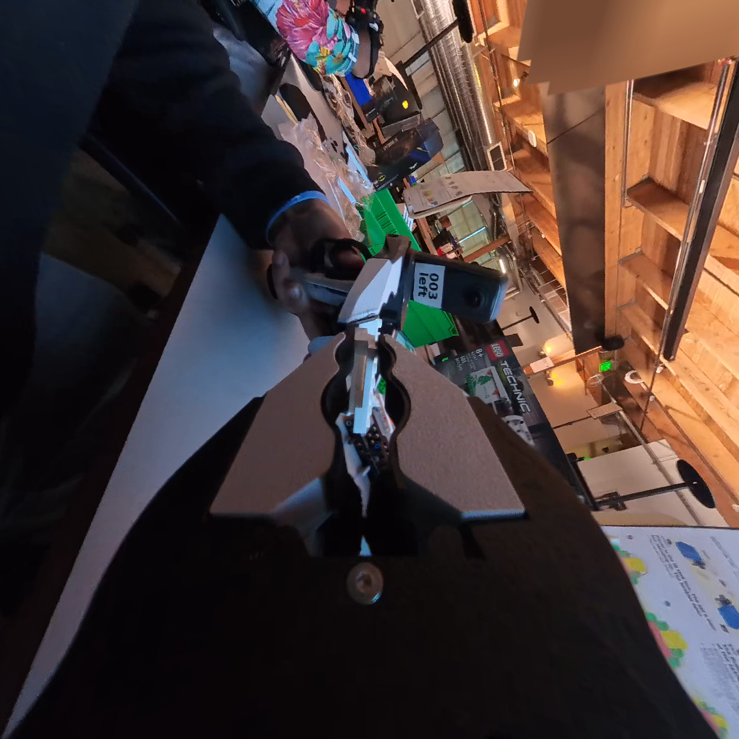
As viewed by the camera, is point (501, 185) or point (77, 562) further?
point (501, 185)

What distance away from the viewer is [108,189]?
844mm

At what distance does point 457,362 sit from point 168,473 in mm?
643

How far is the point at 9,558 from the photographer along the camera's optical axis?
20.4cm

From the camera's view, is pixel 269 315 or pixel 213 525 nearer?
pixel 213 525

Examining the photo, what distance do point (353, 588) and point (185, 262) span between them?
265mm

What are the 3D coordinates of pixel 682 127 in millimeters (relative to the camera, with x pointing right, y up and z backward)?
(3260, 2512, -3224)

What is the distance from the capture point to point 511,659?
0.042m

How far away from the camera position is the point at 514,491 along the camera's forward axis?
0.068 metres

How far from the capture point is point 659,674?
43mm

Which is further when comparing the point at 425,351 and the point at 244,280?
the point at 425,351

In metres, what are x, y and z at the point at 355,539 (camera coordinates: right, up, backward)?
(-0.011, -0.134, -0.244)

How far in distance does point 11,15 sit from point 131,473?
0.177 meters

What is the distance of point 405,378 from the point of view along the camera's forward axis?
10.3cm

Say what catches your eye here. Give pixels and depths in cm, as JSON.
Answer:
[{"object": "instruction booklet", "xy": [688, 619], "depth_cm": 41.9}, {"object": "Lego box", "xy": [508, 383], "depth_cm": 64.4}]

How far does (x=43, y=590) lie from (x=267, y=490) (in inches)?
4.30

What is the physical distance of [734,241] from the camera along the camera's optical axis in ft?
10.446

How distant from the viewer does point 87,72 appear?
145mm
